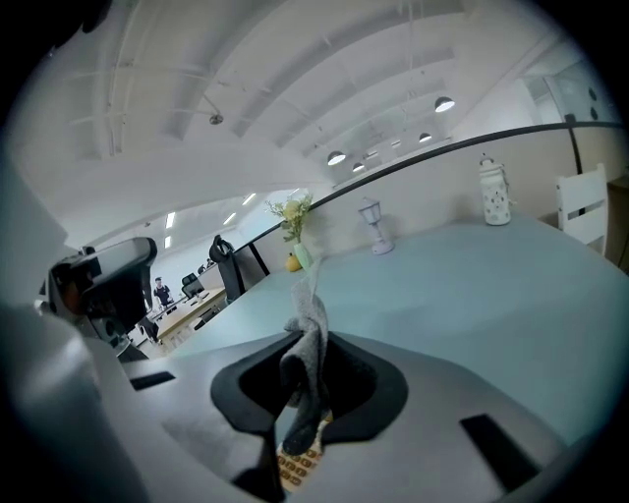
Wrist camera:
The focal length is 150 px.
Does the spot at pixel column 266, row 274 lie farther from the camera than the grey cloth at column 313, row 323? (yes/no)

yes

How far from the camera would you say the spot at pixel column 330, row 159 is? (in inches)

Somewhere near 125.5in.

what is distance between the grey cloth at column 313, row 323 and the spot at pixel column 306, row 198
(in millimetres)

~544mm

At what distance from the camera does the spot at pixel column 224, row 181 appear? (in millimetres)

Its depth is about 2567mm.

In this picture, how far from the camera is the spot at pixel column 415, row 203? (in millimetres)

447mm.

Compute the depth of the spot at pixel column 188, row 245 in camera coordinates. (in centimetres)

The depth is 429.7cm.

